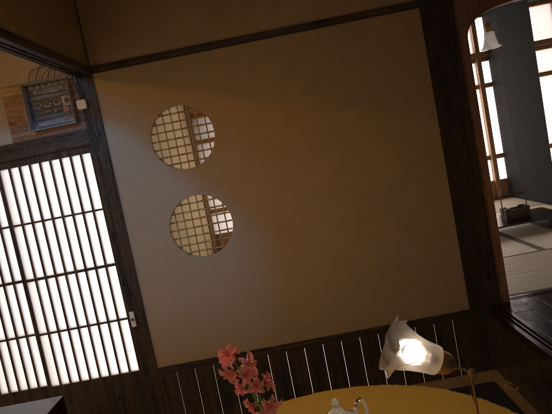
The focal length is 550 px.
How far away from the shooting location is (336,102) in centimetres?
358

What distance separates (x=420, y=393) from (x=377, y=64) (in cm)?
215

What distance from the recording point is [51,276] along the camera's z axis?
372cm

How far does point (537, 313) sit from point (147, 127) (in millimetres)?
2723

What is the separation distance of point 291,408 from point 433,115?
7.09 feet

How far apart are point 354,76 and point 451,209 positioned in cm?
108

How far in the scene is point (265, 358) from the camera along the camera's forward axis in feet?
12.3

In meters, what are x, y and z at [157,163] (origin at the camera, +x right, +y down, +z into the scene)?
(-0.78, -0.29, 3.63)

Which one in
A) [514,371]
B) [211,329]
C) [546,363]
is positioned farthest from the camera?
[211,329]

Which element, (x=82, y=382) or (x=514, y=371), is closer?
(x=514, y=371)

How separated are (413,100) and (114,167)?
6.56ft

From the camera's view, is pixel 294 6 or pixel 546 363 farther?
pixel 294 6

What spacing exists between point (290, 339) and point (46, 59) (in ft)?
7.50

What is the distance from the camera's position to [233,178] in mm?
3634

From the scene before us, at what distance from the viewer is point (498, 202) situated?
7627mm

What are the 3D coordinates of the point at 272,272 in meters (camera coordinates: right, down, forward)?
(-0.02, 0.44, 3.70)

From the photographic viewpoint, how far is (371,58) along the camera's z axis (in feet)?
11.7

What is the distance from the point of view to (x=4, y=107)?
3588 millimetres

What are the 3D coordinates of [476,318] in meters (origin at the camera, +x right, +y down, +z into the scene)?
(1.34, 0.75, 3.72)

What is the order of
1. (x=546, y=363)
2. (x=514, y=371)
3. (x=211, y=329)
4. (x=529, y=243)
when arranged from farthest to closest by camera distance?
(x=529, y=243) → (x=211, y=329) → (x=514, y=371) → (x=546, y=363)

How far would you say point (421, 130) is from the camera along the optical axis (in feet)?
11.8

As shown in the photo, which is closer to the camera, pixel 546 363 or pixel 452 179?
pixel 546 363

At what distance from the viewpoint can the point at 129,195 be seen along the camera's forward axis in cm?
365
